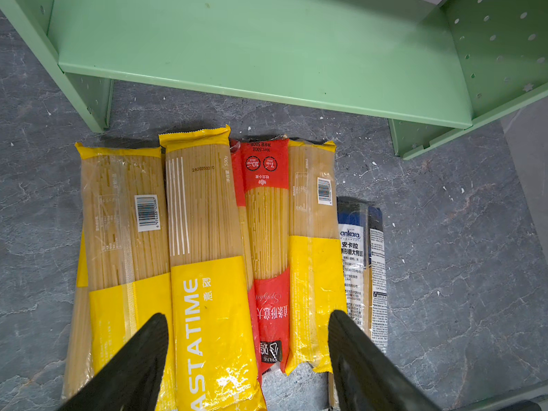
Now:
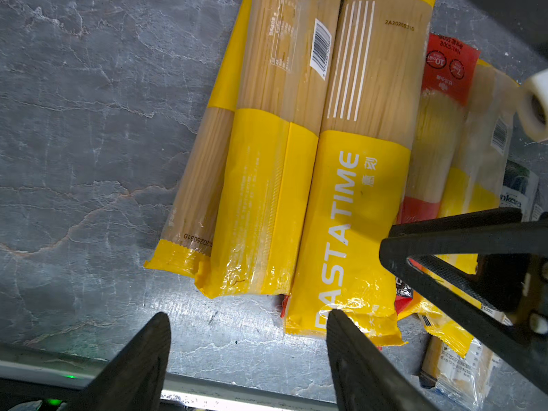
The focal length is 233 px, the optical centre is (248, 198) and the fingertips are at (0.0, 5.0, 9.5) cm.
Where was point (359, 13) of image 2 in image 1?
[173, 169]
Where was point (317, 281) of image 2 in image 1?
[187, 393]
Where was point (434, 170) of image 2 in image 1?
[275, 247]
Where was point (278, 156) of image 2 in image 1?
[128, 315]
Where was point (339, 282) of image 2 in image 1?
[202, 388]
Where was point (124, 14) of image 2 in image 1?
out of view
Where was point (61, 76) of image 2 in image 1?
out of view
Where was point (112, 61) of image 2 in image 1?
out of view
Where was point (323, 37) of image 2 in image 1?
[147, 203]
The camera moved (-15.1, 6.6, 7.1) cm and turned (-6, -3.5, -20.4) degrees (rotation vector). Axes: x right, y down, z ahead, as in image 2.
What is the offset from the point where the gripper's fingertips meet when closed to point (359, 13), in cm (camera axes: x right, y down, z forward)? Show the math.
In image 1: (173, 169)
Lens distortion: small
With the camera's turn undone = (173, 169) rotated by (6, 3.5, 20.4) degrees = (206, 123)
Disparity in x = 206 - 359 = -153 px
Pixels from centre = 206 - 248 = -42 px
Depth = (focal length * move right - pixels from centre * move ahead) / disparity = (233 * (-15.1) - (-42) * 7.1) / (-153) = (-3518.3 - (-298.2)) / (-153) = -3220.1 / (-153) = 21.0 cm
Right of the camera ≈ 9.9 cm
Down from the camera ≈ -15.6 cm
Offset = (right, down, depth) - fingertips = (9.9, -15.6, 21.0) - (0.0, 5.0, 9.5) = (9.9, -20.6, 11.5) cm
Would the fingertips close on that exact spot? no
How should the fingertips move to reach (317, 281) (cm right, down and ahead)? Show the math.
In image 1: (187, 393)
Lens distortion: small
With the camera's turn undone = (187, 393) rotated by (6, 3.5, 20.4) degrees = (151, 325)
Disparity in x = 151 - 317 = -166 px
Pixels from centre = 151 - 248 = -97 px
Depth = (focal length * move right - pixels from centre * move ahead) / disparity = (233 * (-15.1) - (-97) * 7.1) / (-166) = (-3518.3 - (-688.7)) / (-166) = -2829.6 / (-166) = 17.0 cm
Right of the camera ≈ 5.0 cm
Down from the camera ≈ 5.6 cm
Offset = (right, down, depth) - fingertips = (5.0, 5.6, 17.0) - (0.0, 5.0, 9.5) = (5.0, 0.6, 7.5) cm
Would the fingertips close on that exact spot? no
